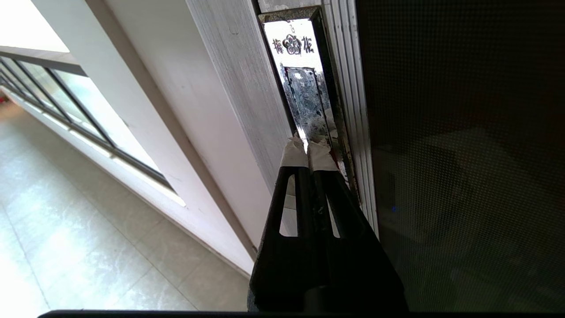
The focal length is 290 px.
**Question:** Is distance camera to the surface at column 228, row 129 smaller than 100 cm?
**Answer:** yes

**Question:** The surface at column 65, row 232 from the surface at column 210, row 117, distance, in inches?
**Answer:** 105.5

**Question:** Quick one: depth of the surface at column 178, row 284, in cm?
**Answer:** 176.3

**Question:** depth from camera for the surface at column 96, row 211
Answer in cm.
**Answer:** 258.2

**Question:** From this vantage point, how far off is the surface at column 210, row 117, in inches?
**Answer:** 24.9

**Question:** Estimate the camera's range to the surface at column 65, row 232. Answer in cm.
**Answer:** 250.9

